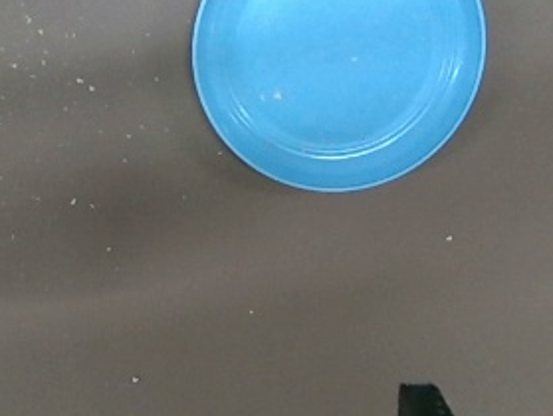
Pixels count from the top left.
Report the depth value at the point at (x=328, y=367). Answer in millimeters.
Approximately 630 mm
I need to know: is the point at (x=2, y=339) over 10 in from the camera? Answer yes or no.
Yes
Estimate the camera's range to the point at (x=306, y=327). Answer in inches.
Approximately 24 in
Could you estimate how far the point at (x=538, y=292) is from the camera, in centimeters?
Approximately 63 cm
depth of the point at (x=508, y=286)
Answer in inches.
Approximately 24 in
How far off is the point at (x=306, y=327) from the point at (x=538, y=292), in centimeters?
Approximately 18 cm
